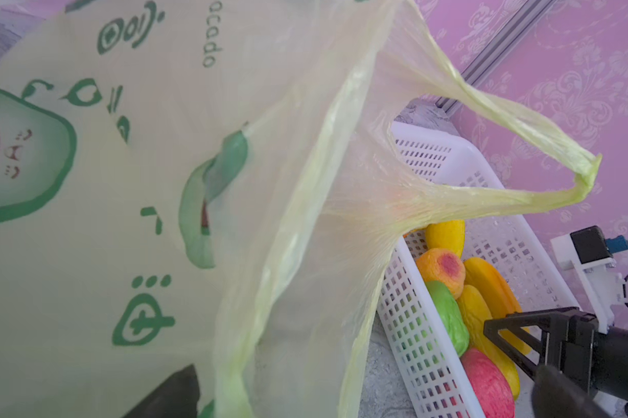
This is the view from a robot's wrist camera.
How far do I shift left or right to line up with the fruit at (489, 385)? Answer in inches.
right: 4.9 inches
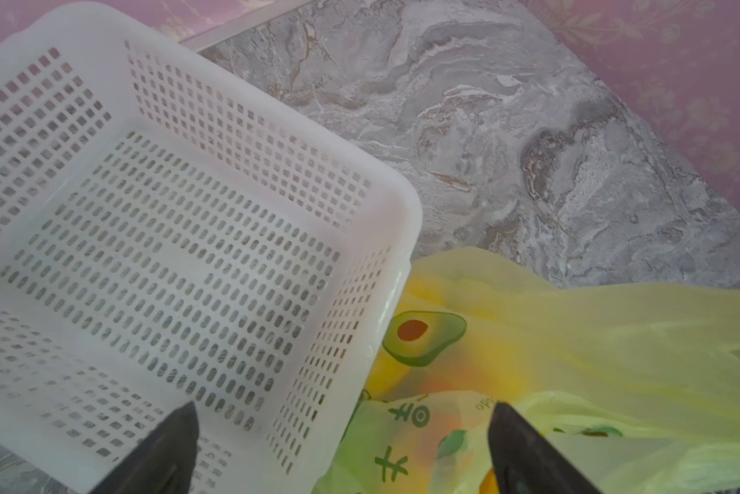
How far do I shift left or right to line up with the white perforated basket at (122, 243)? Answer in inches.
left: 8.2 inches
